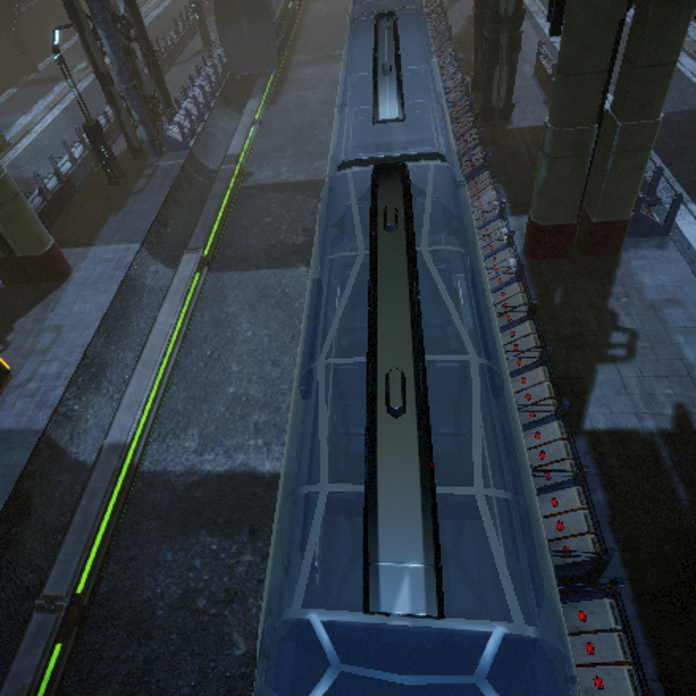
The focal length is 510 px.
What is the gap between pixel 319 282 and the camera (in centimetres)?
719

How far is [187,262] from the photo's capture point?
15.4 metres

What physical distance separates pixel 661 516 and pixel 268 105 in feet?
74.8

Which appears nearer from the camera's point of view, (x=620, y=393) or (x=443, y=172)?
(x=443, y=172)

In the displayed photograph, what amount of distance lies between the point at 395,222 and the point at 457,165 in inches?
365

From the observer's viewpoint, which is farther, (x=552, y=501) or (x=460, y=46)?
(x=460, y=46)

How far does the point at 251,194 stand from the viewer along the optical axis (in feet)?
61.8

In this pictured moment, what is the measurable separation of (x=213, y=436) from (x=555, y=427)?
744 cm

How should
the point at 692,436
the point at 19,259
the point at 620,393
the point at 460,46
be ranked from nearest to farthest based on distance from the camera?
the point at 692,436
the point at 620,393
the point at 19,259
the point at 460,46

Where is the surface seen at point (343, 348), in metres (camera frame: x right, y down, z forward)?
(-0.13, -0.06, 10.29)

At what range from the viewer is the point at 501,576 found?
167 inches

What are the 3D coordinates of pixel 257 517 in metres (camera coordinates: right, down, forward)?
(-1.93, 3.44, 10.95)

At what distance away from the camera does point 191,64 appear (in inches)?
1031

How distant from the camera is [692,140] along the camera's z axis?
1584 centimetres

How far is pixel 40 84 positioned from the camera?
89.6 feet

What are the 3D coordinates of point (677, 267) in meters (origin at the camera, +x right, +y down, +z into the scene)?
(7.80, -2.03, 12.61)

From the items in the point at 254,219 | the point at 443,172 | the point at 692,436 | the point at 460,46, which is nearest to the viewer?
the point at 443,172

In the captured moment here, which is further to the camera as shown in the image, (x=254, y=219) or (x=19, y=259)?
(x=254, y=219)

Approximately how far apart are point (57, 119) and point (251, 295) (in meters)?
17.5

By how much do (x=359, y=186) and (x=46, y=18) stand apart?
117 ft

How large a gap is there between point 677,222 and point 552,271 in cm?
377

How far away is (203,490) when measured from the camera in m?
11.4

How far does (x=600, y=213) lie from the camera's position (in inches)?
472
